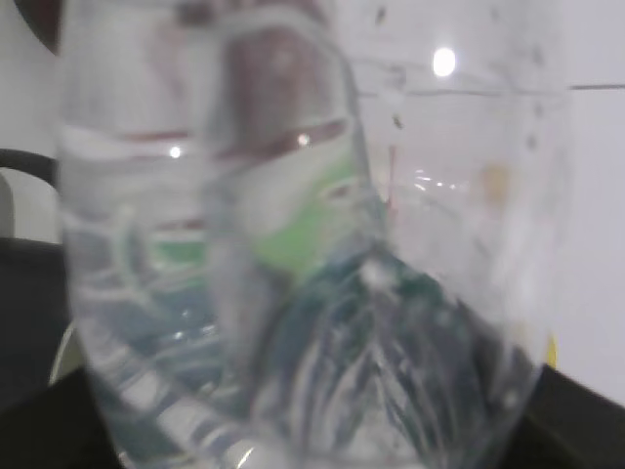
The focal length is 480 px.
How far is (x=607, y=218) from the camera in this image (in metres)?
0.354

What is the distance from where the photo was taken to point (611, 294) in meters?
0.351

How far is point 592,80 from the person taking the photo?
366 millimetres

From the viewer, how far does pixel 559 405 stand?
0.068m

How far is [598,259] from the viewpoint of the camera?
1.163 feet
